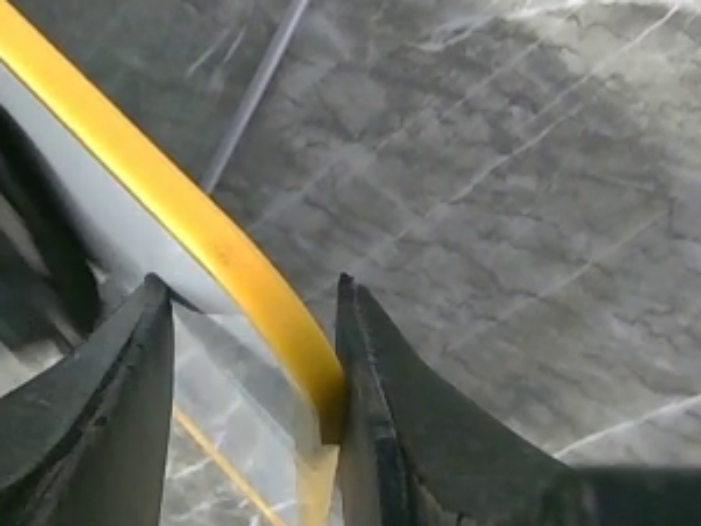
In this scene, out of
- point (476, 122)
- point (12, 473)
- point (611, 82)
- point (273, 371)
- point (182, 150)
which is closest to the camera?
point (12, 473)

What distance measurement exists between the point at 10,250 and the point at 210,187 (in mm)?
143

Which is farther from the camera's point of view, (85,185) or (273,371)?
(85,185)

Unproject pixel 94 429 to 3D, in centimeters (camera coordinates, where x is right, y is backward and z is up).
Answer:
(-2.4, -8.6, -1.6)

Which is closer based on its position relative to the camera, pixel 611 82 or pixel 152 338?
pixel 152 338

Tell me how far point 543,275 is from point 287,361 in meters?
0.149

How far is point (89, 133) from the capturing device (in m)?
0.113

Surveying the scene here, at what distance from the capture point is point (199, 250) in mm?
112

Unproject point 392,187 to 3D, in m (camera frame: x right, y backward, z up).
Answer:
(0.012, -0.262, 0.022)

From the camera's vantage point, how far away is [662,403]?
237 millimetres

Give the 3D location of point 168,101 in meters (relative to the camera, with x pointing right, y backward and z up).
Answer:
(-0.061, -0.301, 0.054)

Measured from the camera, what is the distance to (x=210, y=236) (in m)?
0.113

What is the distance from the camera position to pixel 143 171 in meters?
0.113

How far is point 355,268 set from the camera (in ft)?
0.912

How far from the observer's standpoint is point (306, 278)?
11.36 inches

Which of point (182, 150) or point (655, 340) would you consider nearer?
point (655, 340)

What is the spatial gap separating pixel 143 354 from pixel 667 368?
16.1 centimetres

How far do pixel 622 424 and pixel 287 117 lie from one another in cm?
12.7

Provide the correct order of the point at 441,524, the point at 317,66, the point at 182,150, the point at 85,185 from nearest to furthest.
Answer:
the point at 441,524, the point at 85,185, the point at 317,66, the point at 182,150

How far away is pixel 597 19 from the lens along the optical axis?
0.217 metres

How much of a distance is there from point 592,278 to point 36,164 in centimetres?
14.5

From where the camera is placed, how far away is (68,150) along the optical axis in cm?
12.2

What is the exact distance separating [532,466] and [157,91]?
0.835 feet
